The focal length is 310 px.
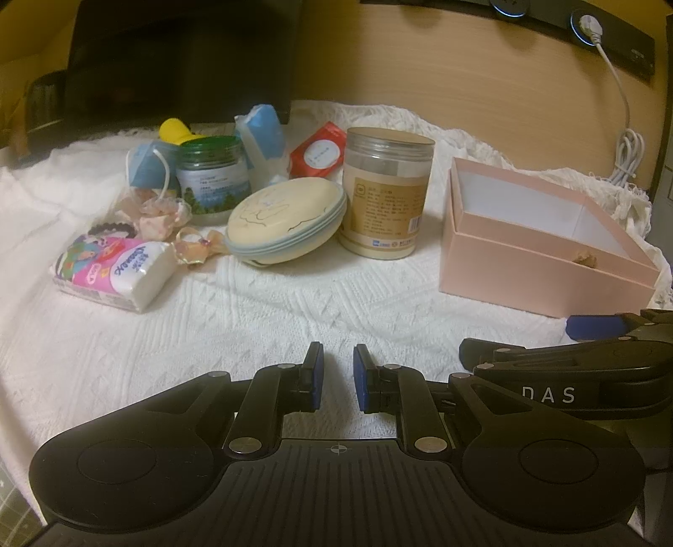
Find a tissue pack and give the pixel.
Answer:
(114, 269)

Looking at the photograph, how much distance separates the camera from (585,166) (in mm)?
362

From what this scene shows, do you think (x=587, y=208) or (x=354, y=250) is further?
(x=587, y=208)

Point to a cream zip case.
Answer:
(286, 219)

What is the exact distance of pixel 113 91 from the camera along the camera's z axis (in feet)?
1.560

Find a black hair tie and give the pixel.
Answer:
(112,229)

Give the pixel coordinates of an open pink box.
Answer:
[543, 248]

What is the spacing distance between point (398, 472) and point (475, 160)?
47.2 centimetres

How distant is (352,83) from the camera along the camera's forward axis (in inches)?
18.13

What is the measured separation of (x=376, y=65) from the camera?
430mm

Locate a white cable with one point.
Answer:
(627, 156)

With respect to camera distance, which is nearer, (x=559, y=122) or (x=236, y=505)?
(x=236, y=505)

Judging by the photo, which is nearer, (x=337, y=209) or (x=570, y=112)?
(x=337, y=209)

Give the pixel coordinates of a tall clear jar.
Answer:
(385, 198)

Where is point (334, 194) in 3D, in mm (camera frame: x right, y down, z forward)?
(6, -69, 233)

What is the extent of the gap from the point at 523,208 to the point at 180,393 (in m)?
0.432

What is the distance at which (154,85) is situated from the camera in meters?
0.441

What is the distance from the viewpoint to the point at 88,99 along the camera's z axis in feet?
1.659

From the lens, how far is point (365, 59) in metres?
0.431

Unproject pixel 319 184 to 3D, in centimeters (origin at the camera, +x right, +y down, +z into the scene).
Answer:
(-0.6, -8.1, 24.7)

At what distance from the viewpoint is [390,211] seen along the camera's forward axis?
244mm

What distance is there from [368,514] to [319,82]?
591 mm

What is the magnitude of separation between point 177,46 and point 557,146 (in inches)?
26.47
